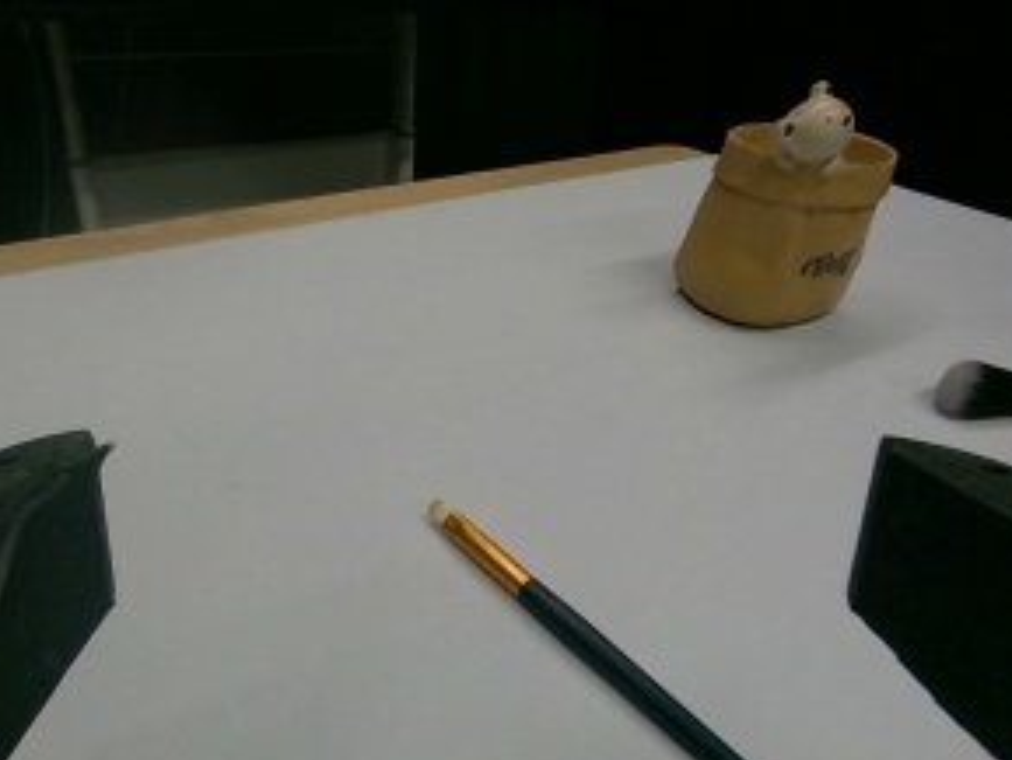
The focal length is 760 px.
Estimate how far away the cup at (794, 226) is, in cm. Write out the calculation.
Actual size: about 7.5 cm
Opposite edges: (706, 191), (859, 252)
Size in pixels = sqrt((859 - 706)^2 + (252 - 191)^2) = 165 px
Depth = focal length * actual size / size in pixels = 760 * 7.5 / 165 = 34.5 cm
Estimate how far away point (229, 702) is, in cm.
18.6
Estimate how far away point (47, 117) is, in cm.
147.9
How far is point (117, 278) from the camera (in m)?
0.383
